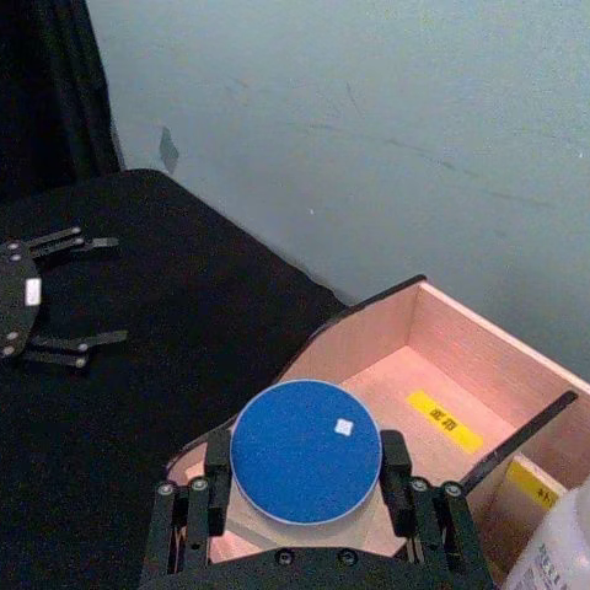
<question>More than 11 centimetres wide: is that true of the lid at pixel x=306, y=451?</question>
<answer>nope</answer>
<question>Give me the depth of the lid at pixel x=306, y=451. [cm] No need to be exact.</question>
<answer>15</answer>
